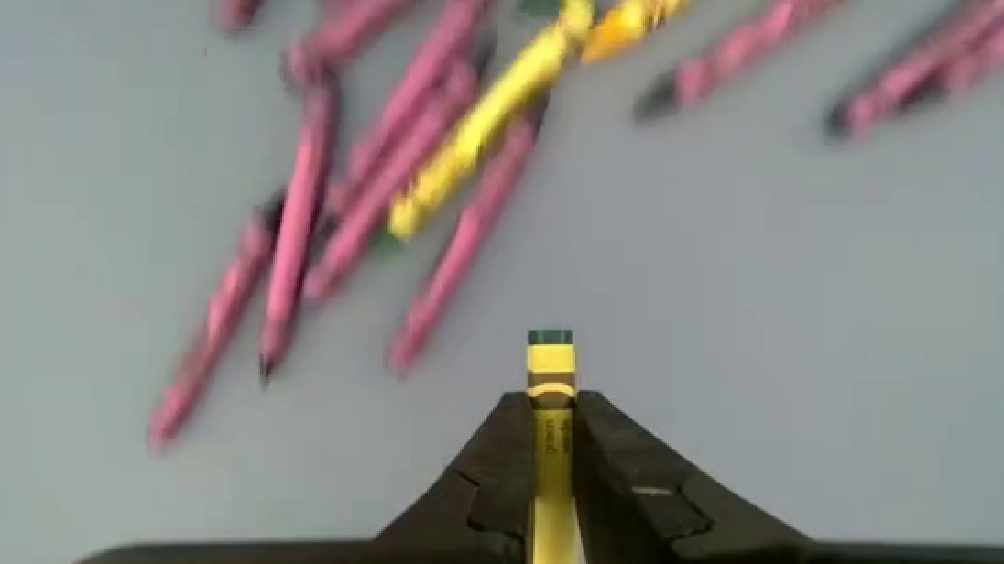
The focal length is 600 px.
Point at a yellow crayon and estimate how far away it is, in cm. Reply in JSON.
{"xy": [623, 26], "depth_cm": 15.7}
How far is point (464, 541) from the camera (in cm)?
5.8
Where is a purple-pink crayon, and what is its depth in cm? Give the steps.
Pixel: (446, 108)
Opposite edges: (307, 298), (490, 41)
Apparent span = √((490 - 307)² + (298 - 41)²) = 315 px
Real span ≈ 9.0 cm
Distance from the camera = focal length · real span / apparent span = 600 · 9.0 / 315 = 17.1 cm
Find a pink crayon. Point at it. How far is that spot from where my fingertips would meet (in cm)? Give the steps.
Where the fingertips would meet: pixel (555, 429), depth ≈ 10.9 cm
Pink crayon: pixel (506, 165), depth ≈ 16.7 cm
Forward = object depth - fingertip depth = 16.7 - 10.9 = 5.8 cm
Right of the fingertips ≈ -0.8 cm
Down from the fingertips ≈ -6.4 cm
Distance = √(forward² + right² + down²) = √(5.8² + (-0.8)² + (-6.4)²) = 8.7 cm
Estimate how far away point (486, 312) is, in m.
0.18
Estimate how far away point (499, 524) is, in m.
0.06
